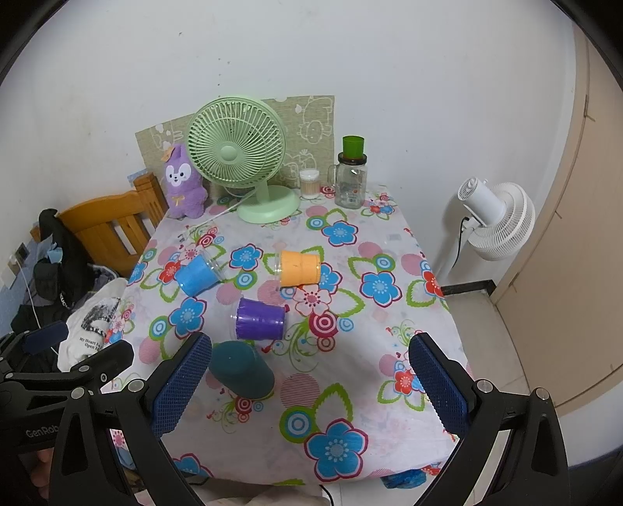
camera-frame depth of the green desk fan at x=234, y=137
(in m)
0.393 meters.
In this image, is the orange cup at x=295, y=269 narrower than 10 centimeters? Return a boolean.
True
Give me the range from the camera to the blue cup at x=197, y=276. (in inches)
16.4 inches.
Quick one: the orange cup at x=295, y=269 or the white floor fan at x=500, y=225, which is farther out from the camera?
The white floor fan.
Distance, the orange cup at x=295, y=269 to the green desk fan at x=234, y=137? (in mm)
276 millimeters.
